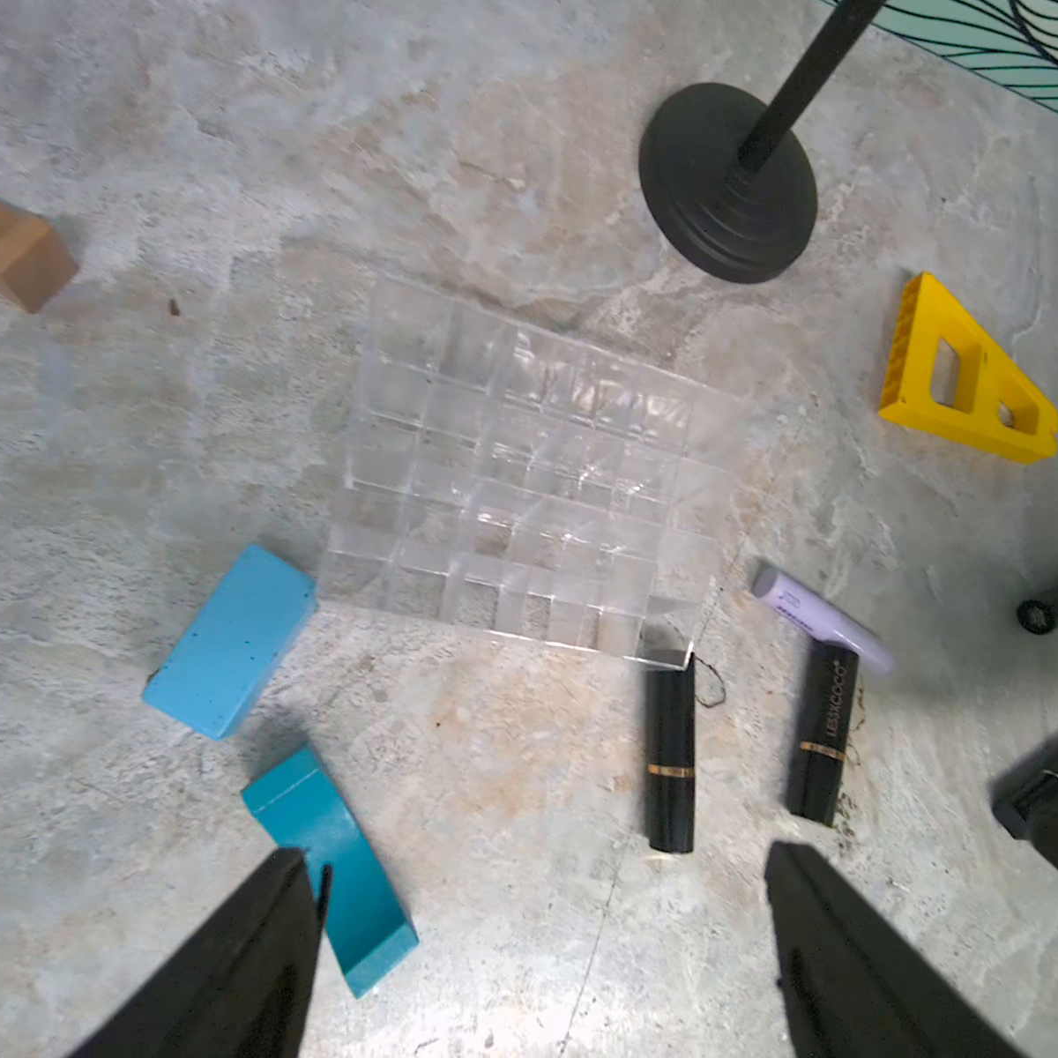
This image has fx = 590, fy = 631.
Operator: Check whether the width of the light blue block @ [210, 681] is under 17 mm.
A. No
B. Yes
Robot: A
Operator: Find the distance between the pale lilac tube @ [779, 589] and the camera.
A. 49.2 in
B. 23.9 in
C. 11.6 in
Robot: C
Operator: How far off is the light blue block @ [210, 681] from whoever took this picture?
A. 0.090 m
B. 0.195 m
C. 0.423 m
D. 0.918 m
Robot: B
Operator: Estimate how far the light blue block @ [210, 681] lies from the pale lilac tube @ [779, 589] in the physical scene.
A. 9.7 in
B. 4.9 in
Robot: A
